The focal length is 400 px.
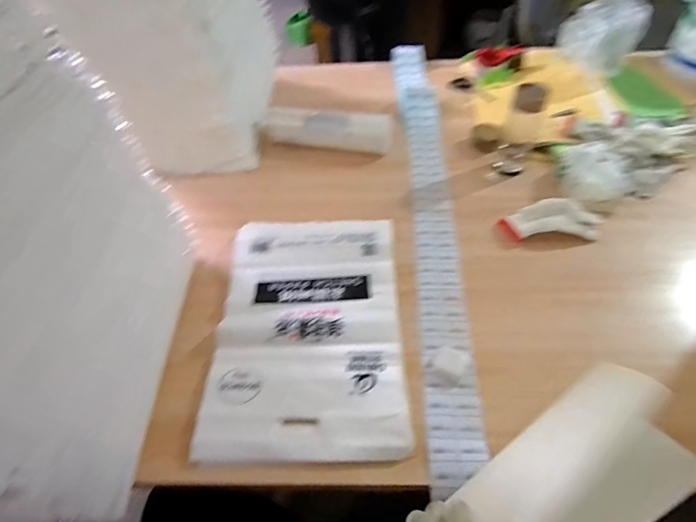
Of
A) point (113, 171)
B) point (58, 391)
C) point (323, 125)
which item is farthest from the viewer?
point (323, 125)

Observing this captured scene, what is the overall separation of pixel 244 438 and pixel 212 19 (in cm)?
73.8

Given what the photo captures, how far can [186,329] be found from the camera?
671 mm

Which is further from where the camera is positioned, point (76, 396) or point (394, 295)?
point (394, 295)

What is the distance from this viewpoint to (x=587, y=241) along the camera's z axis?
766 mm

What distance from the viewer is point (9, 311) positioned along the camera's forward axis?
370 mm

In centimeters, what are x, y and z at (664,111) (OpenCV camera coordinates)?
(81.5, -38.4, 102.9)

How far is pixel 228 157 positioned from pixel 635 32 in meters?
1.04

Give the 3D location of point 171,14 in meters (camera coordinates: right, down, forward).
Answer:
(-0.306, -0.428, 0.691)

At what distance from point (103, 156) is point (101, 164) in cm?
1.2

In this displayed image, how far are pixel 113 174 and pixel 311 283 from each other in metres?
0.34

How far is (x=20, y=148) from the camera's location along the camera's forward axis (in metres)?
0.38

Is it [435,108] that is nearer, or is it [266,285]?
[266,285]

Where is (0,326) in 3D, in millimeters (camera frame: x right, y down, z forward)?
(-315, 60, 361)

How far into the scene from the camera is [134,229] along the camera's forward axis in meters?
0.58

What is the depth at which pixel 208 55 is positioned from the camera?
0.77m

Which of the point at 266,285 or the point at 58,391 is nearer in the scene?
the point at 58,391

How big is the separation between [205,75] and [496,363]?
0.76 m

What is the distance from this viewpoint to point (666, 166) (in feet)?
2.85

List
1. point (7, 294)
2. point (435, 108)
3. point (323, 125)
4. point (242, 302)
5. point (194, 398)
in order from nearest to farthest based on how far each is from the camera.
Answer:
point (7, 294), point (194, 398), point (242, 302), point (323, 125), point (435, 108)

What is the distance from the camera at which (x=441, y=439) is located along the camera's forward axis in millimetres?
565

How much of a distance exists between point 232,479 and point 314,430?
4.99 inches

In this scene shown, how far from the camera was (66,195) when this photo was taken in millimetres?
450
